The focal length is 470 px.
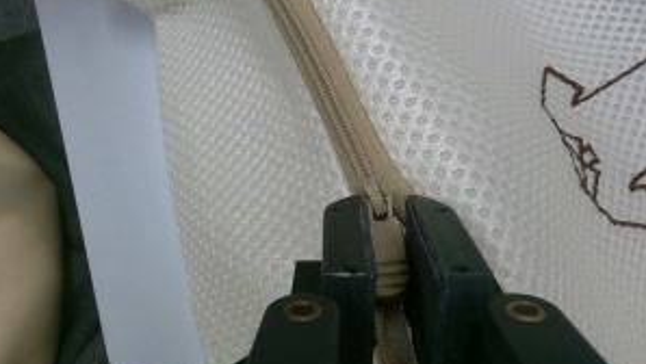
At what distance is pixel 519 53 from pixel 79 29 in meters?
0.18

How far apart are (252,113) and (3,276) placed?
0.480ft

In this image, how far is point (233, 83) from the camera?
165 millimetres

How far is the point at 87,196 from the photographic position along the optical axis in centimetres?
18.0

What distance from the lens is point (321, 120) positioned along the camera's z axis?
11.6cm

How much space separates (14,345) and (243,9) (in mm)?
174

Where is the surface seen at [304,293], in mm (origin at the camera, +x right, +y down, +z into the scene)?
(-3, 17, 72)

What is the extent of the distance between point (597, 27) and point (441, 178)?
4.93 inches

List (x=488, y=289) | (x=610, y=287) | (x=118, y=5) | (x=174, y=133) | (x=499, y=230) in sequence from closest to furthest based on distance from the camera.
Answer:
1. (x=488, y=289)
2. (x=499, y=230)
3. (x=610, y=287)
4. (x=174, y=133)
5. (x=118, y=5)

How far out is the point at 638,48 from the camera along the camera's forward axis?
0.558 ft

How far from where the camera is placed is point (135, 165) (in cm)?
18.3

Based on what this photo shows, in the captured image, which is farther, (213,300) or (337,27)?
(213,300)

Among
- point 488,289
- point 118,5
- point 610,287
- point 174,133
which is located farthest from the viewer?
point 118,5

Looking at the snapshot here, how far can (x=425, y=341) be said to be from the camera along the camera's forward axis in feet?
0.26

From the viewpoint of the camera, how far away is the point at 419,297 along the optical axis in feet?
0.27

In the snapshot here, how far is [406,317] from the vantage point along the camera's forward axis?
9.1 cm

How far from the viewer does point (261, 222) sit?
0.13 meters

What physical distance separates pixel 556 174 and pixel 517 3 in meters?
0.08

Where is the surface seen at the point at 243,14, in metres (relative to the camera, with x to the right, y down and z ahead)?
(-0.027, -0.058, 0.169)

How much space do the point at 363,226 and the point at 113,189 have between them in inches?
4.98

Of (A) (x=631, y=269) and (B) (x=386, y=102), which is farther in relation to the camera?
(A) (x=631, y=269)

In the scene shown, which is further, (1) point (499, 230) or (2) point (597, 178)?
(2) point (597, 178)

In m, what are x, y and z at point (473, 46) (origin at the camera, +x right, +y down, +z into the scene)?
(0.049, -0.044, 0.154)
